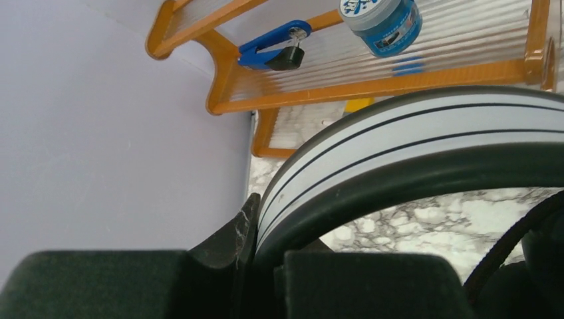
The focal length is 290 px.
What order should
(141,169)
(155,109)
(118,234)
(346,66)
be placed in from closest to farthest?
1. (346,66)
2. (118,234)
3. (141,169)
4. (155,109)

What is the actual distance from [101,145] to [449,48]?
0.545 m

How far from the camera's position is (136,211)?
525mm

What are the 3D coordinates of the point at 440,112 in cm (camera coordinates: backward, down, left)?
(-7.0, -1.2, -3.8)

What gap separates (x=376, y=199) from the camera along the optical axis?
62mm

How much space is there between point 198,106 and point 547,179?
0.692m

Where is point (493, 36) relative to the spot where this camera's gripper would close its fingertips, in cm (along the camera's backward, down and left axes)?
(-11.8, -13.8, -20.4)

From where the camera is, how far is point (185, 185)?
0.610m

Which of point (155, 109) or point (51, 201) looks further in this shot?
point (155, 109)

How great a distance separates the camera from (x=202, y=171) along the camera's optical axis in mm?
650

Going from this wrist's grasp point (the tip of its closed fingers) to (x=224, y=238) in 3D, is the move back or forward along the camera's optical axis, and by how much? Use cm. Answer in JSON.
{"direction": "back", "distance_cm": 6.5}

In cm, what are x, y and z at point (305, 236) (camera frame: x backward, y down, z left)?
(-7.1, 1.8, -0.5)

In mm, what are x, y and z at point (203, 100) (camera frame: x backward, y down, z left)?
(-697, -151, 196)

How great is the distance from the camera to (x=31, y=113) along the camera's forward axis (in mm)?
441

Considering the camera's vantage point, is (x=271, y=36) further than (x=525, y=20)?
Yes

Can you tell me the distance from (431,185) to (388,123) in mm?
22

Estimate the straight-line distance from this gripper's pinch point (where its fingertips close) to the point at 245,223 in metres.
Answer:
0.053

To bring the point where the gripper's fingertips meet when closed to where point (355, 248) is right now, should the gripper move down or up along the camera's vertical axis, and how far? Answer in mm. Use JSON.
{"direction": "down", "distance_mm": 113}

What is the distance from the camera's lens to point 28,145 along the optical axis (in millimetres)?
429

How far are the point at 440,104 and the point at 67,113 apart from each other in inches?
22.62

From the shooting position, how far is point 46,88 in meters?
0.462

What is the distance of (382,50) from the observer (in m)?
0.315

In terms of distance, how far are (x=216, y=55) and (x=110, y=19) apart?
0.229m

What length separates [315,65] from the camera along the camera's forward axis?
0.405 m

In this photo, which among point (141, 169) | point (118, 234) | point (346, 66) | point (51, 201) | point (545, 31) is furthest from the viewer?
point (141, 169)

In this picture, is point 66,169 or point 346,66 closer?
point 346,66

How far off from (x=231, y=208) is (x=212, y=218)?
0.185 feet
